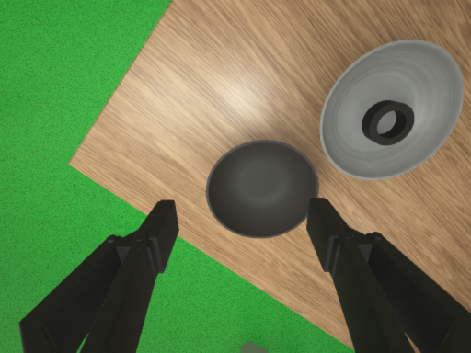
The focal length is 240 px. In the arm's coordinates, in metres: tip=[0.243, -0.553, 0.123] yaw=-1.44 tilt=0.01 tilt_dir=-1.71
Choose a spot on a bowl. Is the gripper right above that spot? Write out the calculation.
Bowl: pixel (261, 188)
Going straight down, the gripper lands at: (239, 150)
Offset right in the image: about 0.030 m
Offset up in the image: about -0.064 m
Image right, in the arm's axes = (cos(yaw), sin(yaw)) = (cos(-1.44), sin(-1.44)) = (0.130, -0.991)
Image up, in the arm's axes = (-sin(yaw), cos(yaw)) = (0.991, 0.130)
Move = offset right * image right + offset up * image up = 0.030 * (0.130, -0.991) + (-0.064) * (0.991, 0.130) = (-0.060, -0.038) m
New position = tip + move = (0.243, -0.553) + (-0.060, -0.038) = (0.183, -0.591) m
Distance to move = sqrt((-0.060)^2 + (-0.038)^2) = 0.071 m
Lined up (within 0.02 m)? 0.071 >= 0.02, so no
